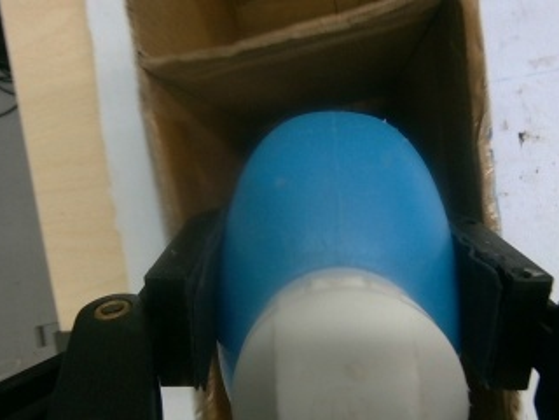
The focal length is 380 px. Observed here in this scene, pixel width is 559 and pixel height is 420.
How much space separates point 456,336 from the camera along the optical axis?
82 mm

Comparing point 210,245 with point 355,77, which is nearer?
point 210,245

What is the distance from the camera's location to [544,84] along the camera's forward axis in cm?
24.5

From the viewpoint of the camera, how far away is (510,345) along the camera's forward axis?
0.239 ft

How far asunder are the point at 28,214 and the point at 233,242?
1225mm

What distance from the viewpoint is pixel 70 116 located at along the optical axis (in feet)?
1.063

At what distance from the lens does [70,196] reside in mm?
329

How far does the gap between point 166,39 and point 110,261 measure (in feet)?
0.777

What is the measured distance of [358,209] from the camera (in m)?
0.079

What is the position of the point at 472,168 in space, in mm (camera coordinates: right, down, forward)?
(56, -12, 107)

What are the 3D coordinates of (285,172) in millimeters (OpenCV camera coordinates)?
(1, -9, 86)

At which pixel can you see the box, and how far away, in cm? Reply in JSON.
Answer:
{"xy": [289, 60], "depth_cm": 12.9}

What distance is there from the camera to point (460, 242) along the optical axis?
0.084m

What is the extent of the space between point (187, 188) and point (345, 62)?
7.5 centimetres

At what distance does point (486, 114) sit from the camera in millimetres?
102

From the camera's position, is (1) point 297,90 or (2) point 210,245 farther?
(1) point 297,90

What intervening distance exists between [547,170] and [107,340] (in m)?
0.283
